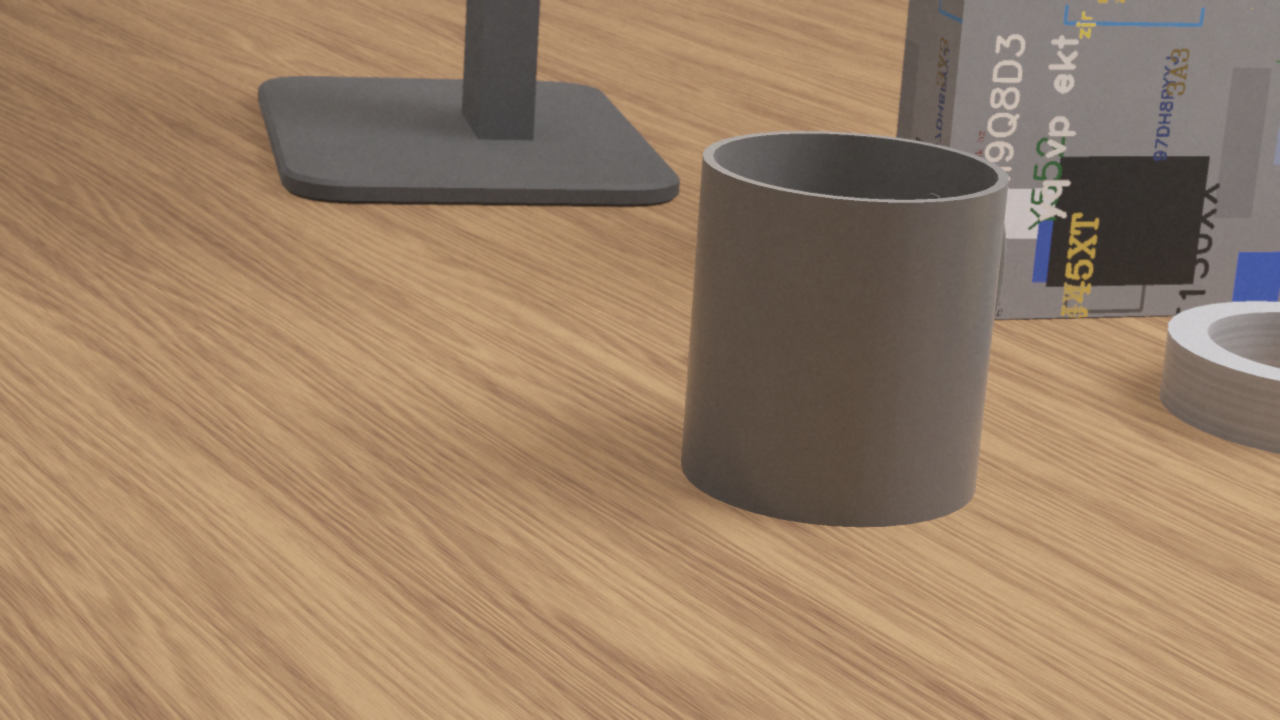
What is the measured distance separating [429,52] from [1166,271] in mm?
542

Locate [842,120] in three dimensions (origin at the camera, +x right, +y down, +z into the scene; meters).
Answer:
(0.101, -0.120, 1.269)

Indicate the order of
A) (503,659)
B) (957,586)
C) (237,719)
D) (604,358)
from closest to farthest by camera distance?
1. (237,719)
2. (503,659)
3. (957,586)
4. (604,358)

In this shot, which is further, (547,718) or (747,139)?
(747,139)

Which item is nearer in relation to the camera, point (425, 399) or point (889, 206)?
point (889, 206)

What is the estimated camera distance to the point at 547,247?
3.277 ft

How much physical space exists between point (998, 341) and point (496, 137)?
1.005 feet

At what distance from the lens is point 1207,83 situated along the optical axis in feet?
3.06

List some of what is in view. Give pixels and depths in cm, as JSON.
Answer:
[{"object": "mug", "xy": [842, 326], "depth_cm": 70.6}]

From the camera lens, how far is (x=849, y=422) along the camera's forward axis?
71.5 centimetres

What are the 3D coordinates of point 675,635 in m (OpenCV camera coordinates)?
(0.009, 0.070, 0.643)

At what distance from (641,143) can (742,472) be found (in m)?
0.43

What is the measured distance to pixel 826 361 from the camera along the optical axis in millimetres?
710

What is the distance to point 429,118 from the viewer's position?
1.17 meters

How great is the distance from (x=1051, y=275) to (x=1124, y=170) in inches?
1.84

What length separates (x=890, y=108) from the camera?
130.6cm

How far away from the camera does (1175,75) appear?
92.7 centimetres

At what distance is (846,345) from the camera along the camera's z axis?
708mm
